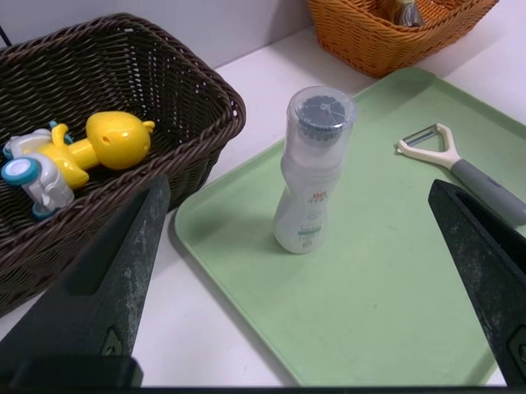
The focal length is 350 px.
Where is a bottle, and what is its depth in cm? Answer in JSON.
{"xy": [321, 111], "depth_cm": 20.0}
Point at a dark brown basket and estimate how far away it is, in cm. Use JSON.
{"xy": [109, 64], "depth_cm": 34.8}
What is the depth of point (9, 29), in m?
0.293
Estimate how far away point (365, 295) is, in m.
0.291
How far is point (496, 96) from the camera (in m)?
0.454
